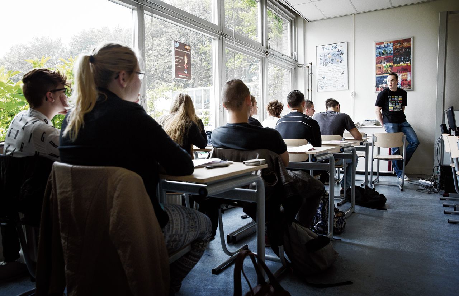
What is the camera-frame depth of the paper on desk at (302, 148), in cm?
231.6
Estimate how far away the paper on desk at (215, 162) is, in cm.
153.0
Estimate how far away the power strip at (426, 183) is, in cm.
483.6
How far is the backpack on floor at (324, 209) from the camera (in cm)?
270.5
